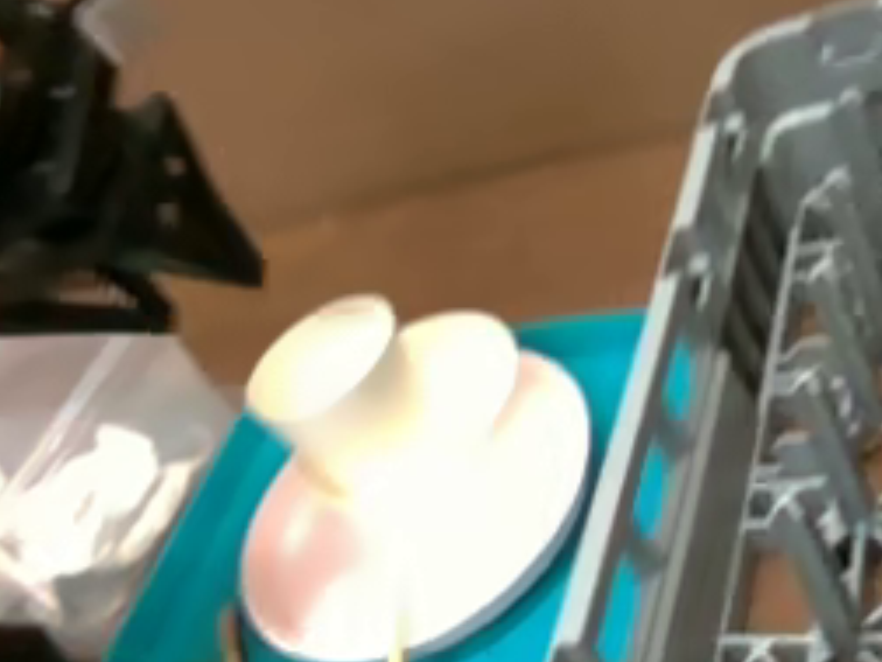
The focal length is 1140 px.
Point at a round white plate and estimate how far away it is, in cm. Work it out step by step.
Location: (460, 537)
Endpoints: (251, 612), (584, 450)
Size in pixels = sqrt((584 - 251)^2 + (612 - 450)^2) = 370 px
Actual size: about 17.2 cm
Distance = focal length * actual size / size in pixels = 1140 * 17.2 / 370 = 53.0 cm
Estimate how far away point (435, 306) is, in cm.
67.5
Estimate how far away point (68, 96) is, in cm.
38.7
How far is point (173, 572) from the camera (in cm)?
61.2
